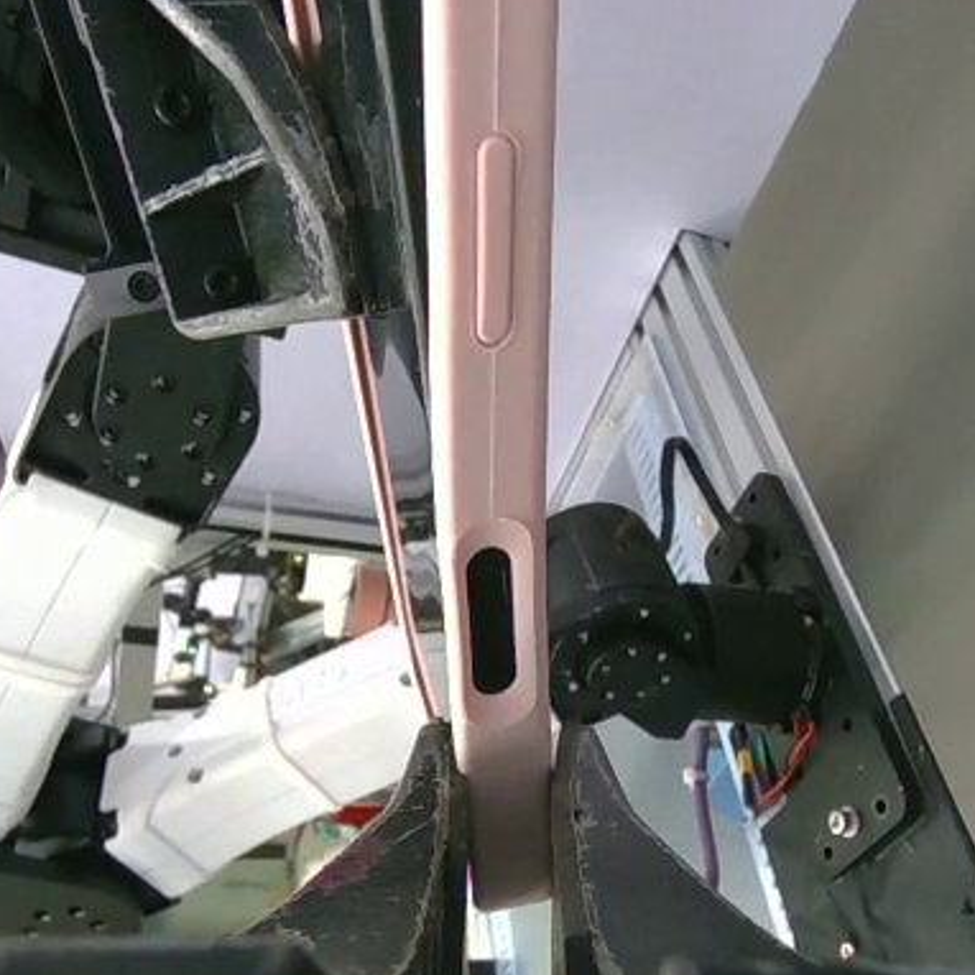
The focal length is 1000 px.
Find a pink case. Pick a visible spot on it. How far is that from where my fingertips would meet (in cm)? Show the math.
Where the fingertips would meet: at (523, 744), depth ≈ 14.9 cm
Pink case: at (488, 37), depth ≈ 8.0 cm
Forward = object depth - fingertip depth = 8.0 - 14.9 = -6.9 cm
Right of the fingertips ≈ -0.1 cm
Down from the fingertips ≈ -6.6 cm
Distance = √(forward² + right² + down²) = √((-6.9)² + (-0.1)² + (-6.6)²) = 9.5 cm
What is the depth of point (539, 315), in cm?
9.2
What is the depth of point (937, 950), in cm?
38.0
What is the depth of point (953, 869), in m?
0.38
